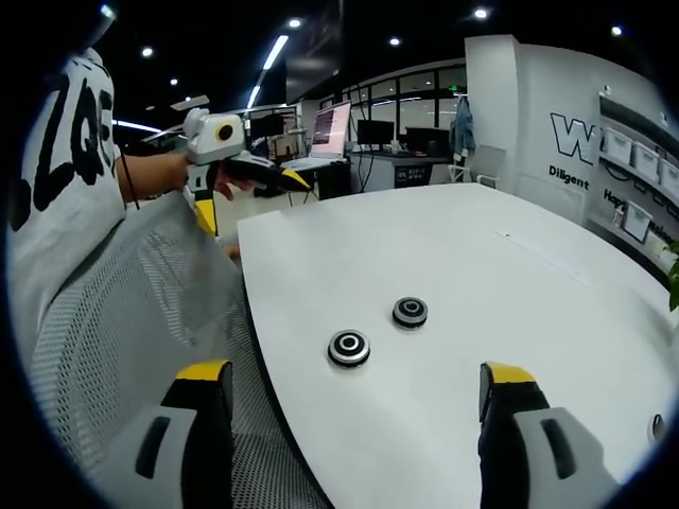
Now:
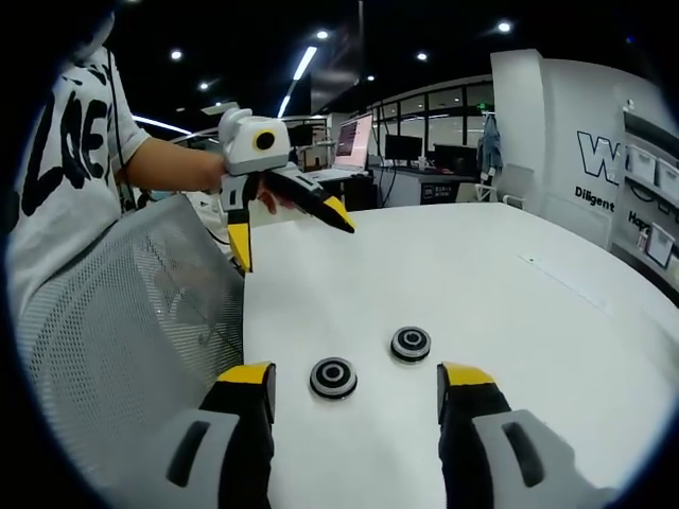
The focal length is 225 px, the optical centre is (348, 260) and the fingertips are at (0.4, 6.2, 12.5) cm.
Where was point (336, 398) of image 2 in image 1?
[353, 366]
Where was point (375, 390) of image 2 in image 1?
[384, 356]
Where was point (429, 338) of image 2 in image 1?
[425, 306]
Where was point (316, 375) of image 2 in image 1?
[334, 346]
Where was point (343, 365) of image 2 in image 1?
[357, 335]
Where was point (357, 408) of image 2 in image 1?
[372, 374]
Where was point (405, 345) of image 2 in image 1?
[406, 312]
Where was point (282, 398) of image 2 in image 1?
[303, 371]
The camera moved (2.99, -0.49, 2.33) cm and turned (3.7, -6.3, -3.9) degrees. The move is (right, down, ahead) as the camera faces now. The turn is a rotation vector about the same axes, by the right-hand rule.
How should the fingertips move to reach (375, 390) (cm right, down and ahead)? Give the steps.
In image 1: (384, 356)
Lens distortion: large, but it mostly cancels out here
Corrected for the turn = (384, 356) rotated by (-3.7, 6.3, 3.9) degrees = (404, 379)
Parallax in x = 404 − 375 = 29 px
Pixels from centre = 404 − 348 = 56 px
Depth = (focal length × move right − pixels from centre × move ahead) / parallax = (225 × 2.99 − 56 × 2.33) / 29 = (672.75 − 130.48) / 29 = 542.27 / 29 = 18.7 cm
Right of the camera ≈ 2.5 cm
Down from the camera ≈ 12.4 cm
From the fingertips = (right, down, depth) − fingertips = (2.5, 12.4, 18.7) − (0.4, 6.2, 12.5) = (2.1, 6.2, 6.2) cm
Would the fingertips close on that exact spot? no
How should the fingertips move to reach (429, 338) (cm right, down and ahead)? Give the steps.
In image 1: (425, 306)
Lens distortion: too large to triangulate
Depth by eye ≈ 21.7 cm
Right of the camera ≈ 8.5 cm
Down from the camera ≈ 8.3 cm
From the fingertips = (right, down, depth) − fingertips = (8.5, 8.3, 21.7) − (0.4, 6.2, 12.5) = (8.1, 2.1, 9.2) cm
Would the fingertips close on that exact spot? no
